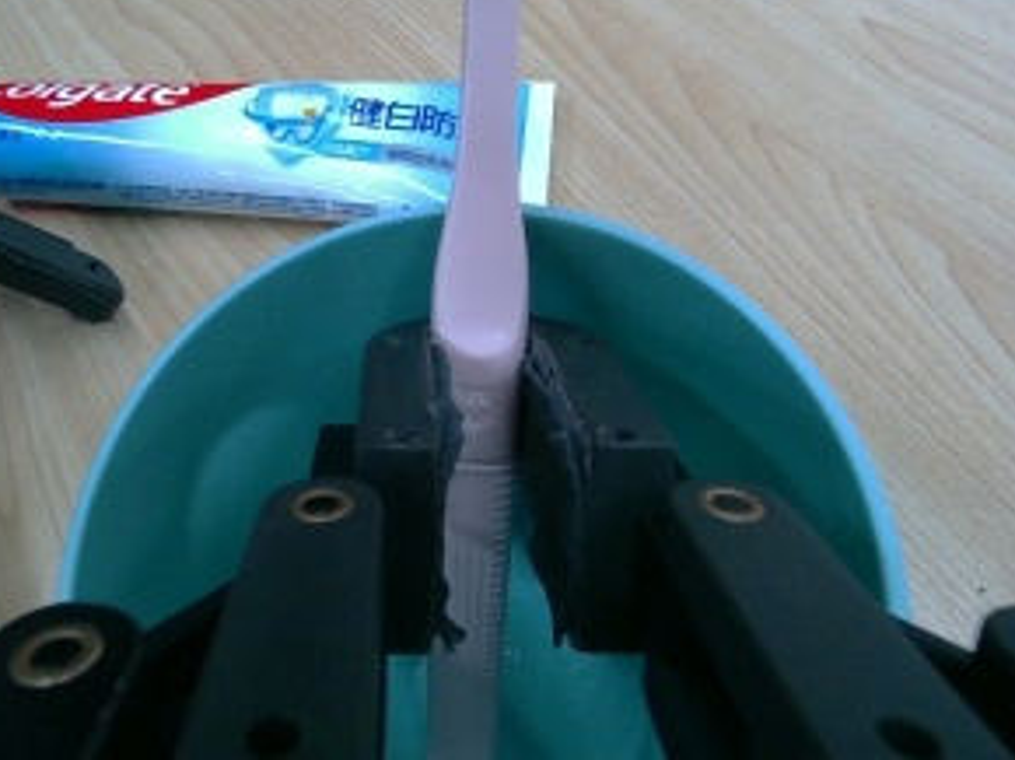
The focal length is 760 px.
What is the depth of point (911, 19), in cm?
22.7
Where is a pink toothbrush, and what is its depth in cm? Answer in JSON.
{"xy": [481, 243], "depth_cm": 9.5}
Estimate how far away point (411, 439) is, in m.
0.078
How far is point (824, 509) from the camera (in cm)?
7.4
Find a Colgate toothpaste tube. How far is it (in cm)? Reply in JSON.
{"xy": [316, 152], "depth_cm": 21.7}
